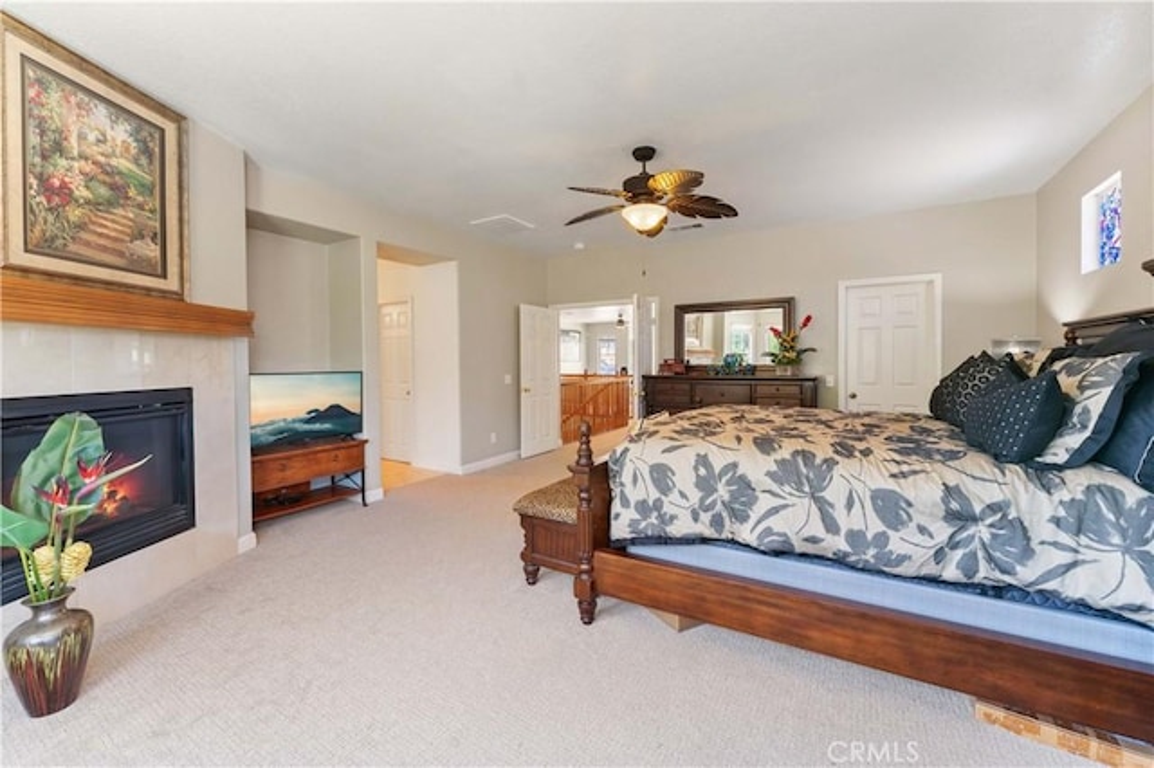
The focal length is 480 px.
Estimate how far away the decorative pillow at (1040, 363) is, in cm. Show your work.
Edge pixels: (1012, 360), (1080, 346)
Real size: about 38.3 cm
Size in pixels = sqrt((1080 - 1012)^2 + (360 - 346)^2) = 69 px
Distance = focal length * real size / size in pixels = 480 * 38.3 / 69 = 266.4 cm
